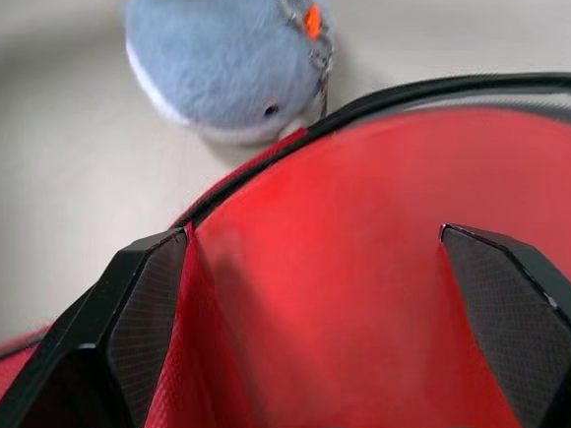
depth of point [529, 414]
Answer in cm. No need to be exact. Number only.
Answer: 7
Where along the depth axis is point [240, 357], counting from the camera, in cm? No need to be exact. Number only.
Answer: 10
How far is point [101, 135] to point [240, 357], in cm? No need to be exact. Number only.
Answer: 13
